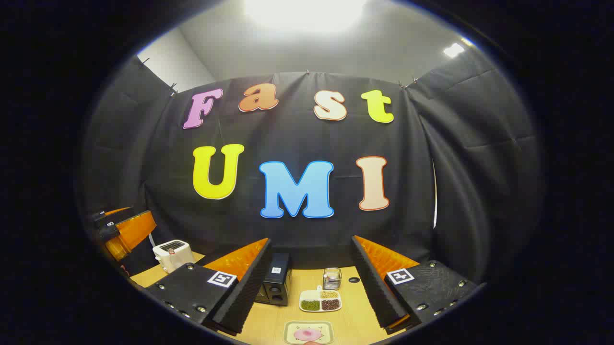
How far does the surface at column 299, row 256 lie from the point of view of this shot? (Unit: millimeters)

673 millimeters

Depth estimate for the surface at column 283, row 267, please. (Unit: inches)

18 inches

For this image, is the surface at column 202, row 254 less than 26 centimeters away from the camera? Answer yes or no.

no

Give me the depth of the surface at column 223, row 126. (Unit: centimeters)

71 centimeters

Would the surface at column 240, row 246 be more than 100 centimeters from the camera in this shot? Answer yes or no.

no

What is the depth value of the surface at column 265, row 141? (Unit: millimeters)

712 millimeters

